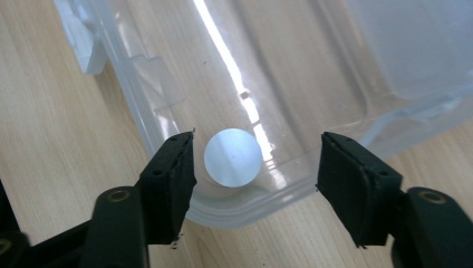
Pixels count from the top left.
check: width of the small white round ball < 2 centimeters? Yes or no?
no
